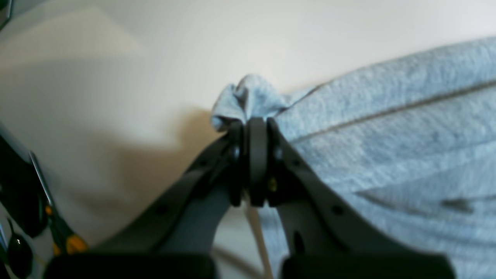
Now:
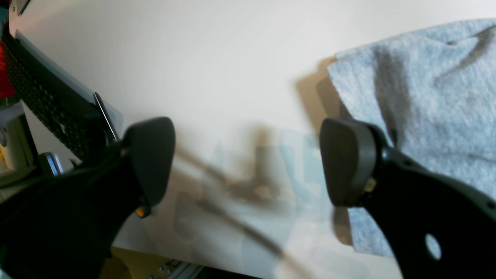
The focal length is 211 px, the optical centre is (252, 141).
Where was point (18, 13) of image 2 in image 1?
out of view
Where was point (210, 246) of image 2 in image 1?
out of view
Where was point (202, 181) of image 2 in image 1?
hidden
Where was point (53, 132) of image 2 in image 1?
out of view
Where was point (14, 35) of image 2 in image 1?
out of view
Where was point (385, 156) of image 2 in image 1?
on the gripper
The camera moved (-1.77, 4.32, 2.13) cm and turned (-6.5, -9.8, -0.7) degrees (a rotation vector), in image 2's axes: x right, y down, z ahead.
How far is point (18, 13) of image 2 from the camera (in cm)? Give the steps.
Same point in image 1: out of view, so can't triangulate
Estimated depth ≈ 43.5 cm
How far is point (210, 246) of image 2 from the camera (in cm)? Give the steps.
Same point in image 1: out of view, so can't triangulate
Estimated depth ≈ 31.2 cm
